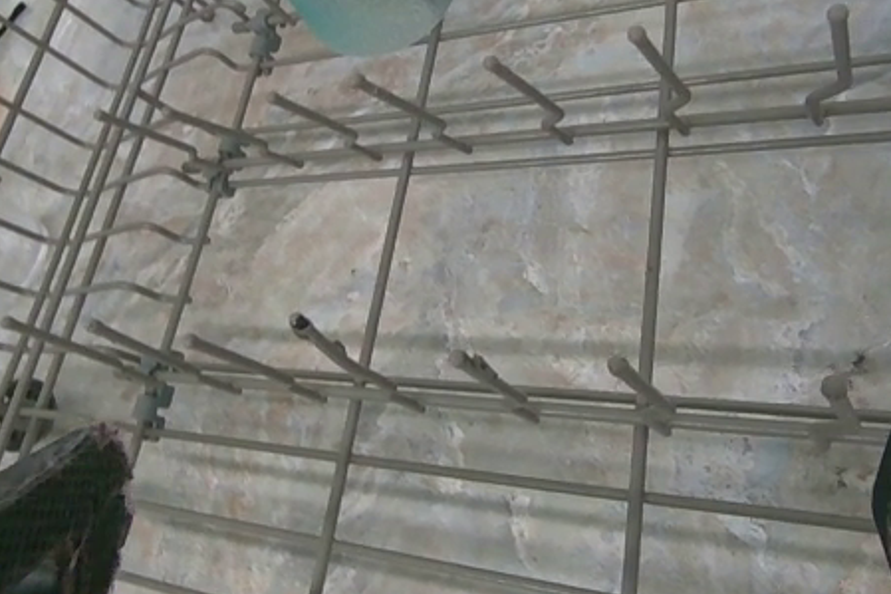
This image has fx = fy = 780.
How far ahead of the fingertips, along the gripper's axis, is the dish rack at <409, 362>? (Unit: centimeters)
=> Roughly 19.0 centimeters.
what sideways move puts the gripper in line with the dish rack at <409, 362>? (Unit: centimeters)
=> Something like 3.5 centimeters to the left.
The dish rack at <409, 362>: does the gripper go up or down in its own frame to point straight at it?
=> The gripper should go down.
